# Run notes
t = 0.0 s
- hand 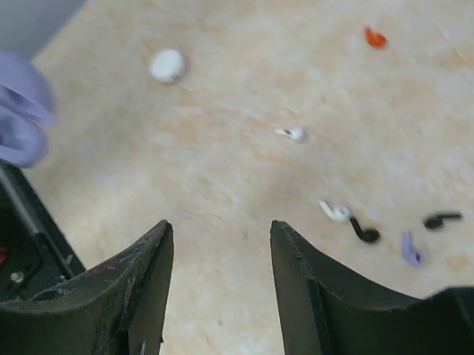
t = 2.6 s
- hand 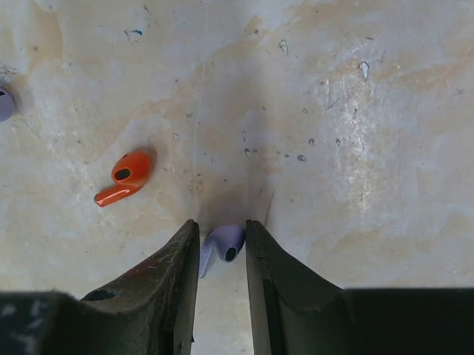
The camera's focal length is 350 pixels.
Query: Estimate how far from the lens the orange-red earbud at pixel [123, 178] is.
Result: 131 millimetres
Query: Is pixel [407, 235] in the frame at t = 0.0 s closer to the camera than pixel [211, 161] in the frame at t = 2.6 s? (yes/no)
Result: no
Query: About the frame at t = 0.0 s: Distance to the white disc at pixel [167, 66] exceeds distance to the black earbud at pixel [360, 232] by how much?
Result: 137 millimetres
